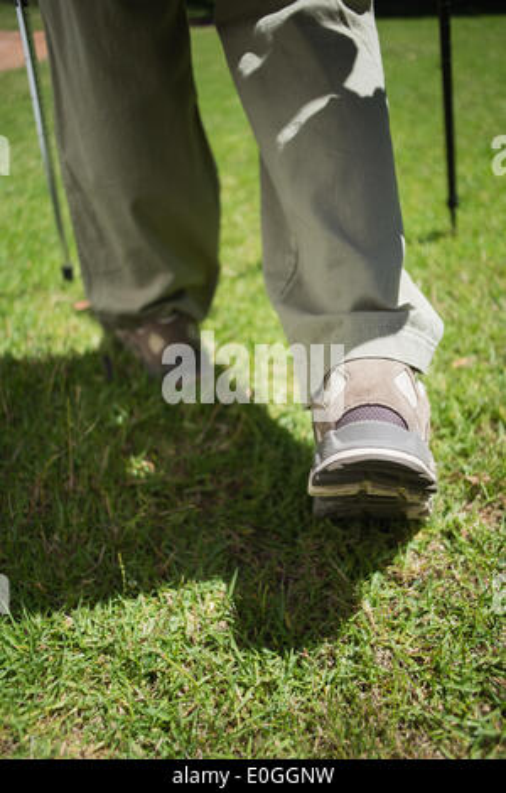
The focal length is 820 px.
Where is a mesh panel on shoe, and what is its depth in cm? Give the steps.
Pixel: (371, 415)
Endpoints: (339, 419), (402, 417)
Size in the image = sqrt((402 - 339)^2 + (419 - 417)^2) = 63 px
Actual size ≈ 4.4 cm
Depth = focal length * actual size / size in the image = 820 * 4.4 / 63 = 57.3 cm
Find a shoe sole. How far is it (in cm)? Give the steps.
Pixel: (373, 473)
Endpoints: (311, 473), (434, 474)
Size in the image = sqrt((434 - 311)^2 + (474 - 473)^2) = 123 px
Actual size ≈ 8.2 cm
Depth = focal length * actual size / size in the image = 820 * 8.2 / 123 = 54.7 cm
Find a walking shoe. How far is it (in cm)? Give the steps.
Pixel: (371, 442)
Endpoints: (370, 358), (375, 515)
Size in the image = sqrt((375 - 370)^2 + (515 - 358)^2) = 157 px
Actual size ≈ 10.8 cm
Depth = focal length * actual size / size in the image = 820 * 10.8 / 157 = 56.4 cm
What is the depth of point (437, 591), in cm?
57.8
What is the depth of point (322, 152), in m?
0.570
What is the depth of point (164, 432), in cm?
74.9
